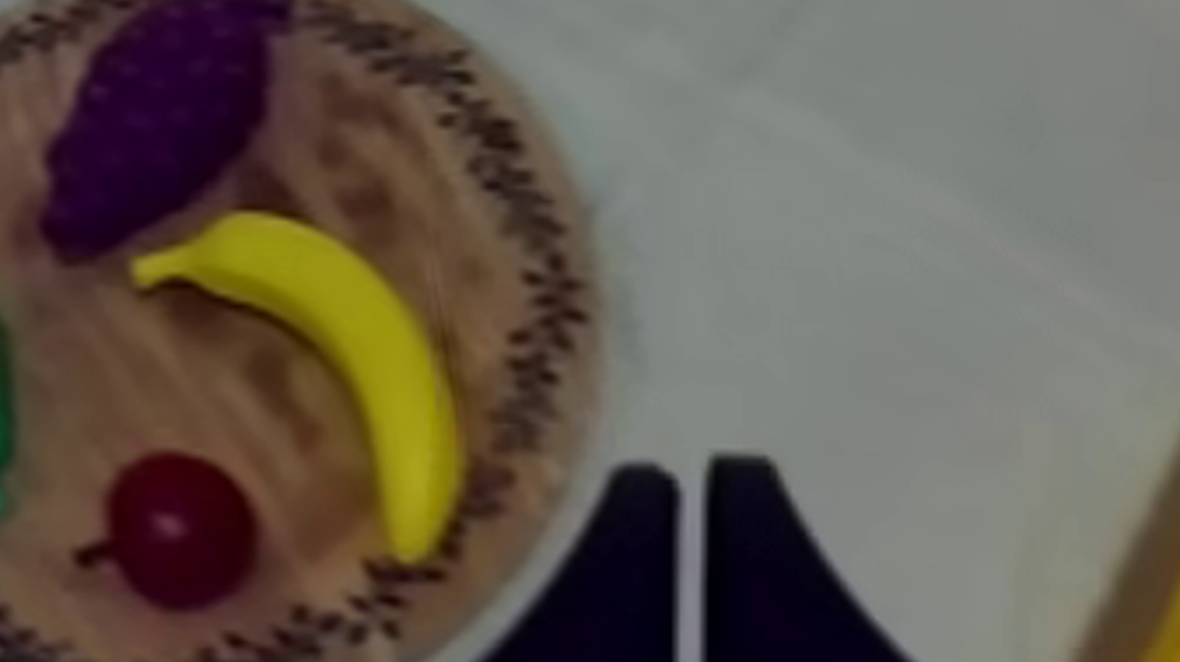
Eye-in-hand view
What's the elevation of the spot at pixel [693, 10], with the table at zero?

It's 0.0 cm up.

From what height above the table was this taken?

The camera is at 42.8 cm.

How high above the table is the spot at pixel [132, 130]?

Its height is 4.2 cm.

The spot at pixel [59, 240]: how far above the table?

It's 2.2 cm up.

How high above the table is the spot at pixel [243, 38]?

It's 3.9 cm up.

